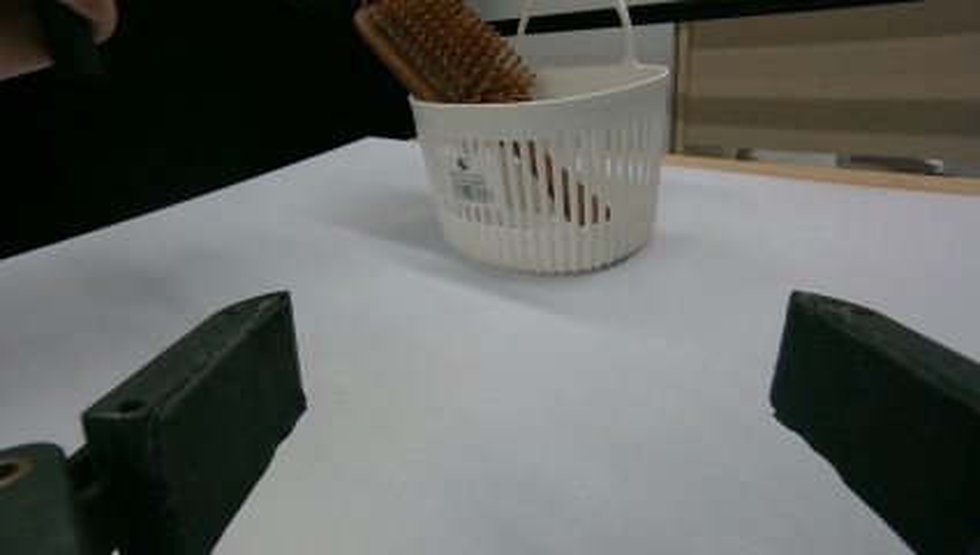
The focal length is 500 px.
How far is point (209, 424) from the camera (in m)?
0.064
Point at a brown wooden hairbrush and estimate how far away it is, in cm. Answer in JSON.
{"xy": [447, 47], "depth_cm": 32.2}
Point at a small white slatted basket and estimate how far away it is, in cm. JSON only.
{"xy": [555, 163], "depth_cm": 26.2}
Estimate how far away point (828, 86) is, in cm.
117.7
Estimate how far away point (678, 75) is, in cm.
137.7
